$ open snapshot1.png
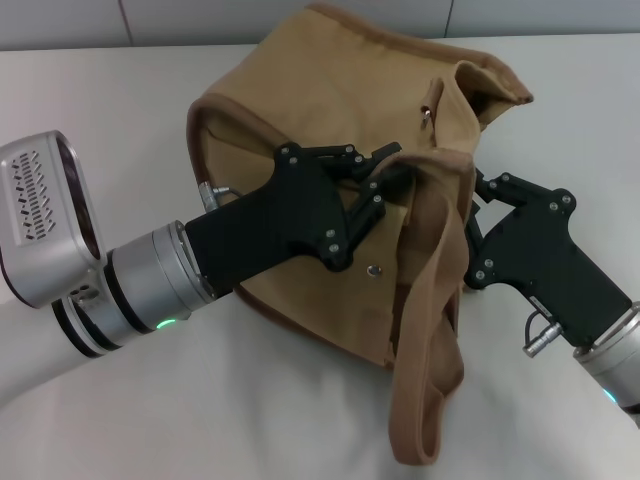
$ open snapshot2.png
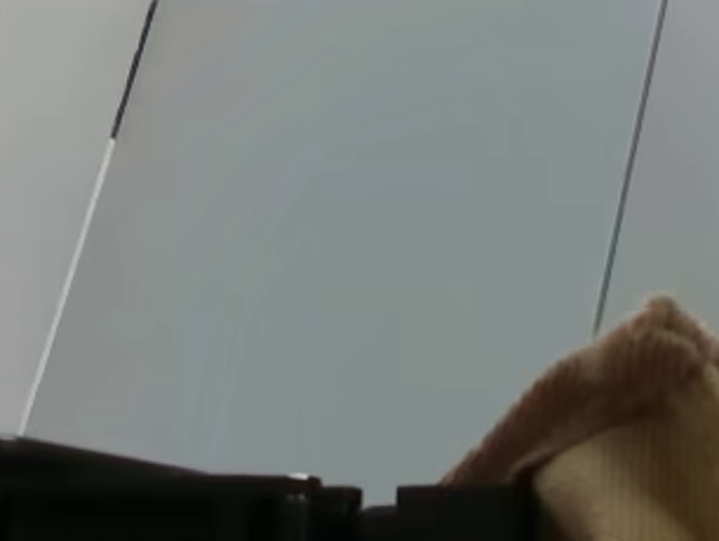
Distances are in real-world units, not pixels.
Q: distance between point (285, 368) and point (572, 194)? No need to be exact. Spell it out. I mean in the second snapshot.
nineteen centimetres
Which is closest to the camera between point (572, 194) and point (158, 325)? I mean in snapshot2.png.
point (572, 194)
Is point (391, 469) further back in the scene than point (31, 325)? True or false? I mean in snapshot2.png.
false
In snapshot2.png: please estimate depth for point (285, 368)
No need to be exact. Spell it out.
seventy-nine centimetres
